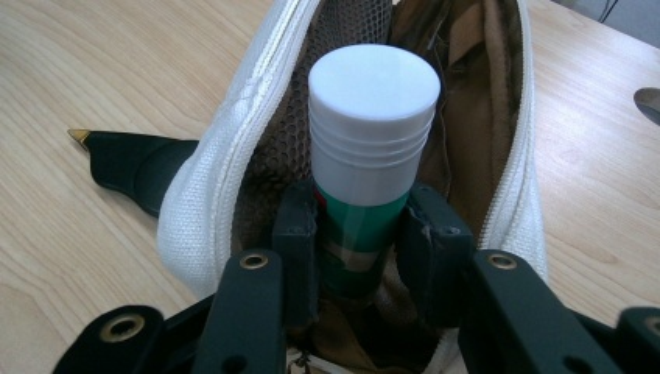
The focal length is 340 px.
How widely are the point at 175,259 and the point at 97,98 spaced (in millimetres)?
192

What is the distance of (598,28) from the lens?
317mm

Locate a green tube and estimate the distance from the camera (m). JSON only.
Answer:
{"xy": [358, 234], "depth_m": 0.087}

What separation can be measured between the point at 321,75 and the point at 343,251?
0.05 meters

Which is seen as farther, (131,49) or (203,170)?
(131,49)

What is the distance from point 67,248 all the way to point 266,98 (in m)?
0.15

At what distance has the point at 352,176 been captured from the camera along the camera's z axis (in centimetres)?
7.3

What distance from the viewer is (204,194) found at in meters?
0.09

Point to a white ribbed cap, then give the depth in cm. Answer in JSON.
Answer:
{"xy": [374, 117], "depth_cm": 6.2}

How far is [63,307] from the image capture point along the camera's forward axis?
0.15 metres

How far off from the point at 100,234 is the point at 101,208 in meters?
0.02

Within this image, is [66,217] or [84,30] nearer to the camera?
[66,217]

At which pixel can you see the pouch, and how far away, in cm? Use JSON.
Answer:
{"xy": [210, 203], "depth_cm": 8.4}

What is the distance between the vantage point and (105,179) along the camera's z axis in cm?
17.3

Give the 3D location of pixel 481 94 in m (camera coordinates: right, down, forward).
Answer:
(0.058, -0.035, 0.127)

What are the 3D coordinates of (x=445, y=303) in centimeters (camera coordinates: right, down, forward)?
(2.6, 2.6, 7.7)

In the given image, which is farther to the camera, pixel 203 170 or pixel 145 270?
pixel 145 270

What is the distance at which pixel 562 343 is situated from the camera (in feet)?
0.16

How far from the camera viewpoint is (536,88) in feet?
0.86

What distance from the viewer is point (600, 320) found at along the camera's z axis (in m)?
0.17
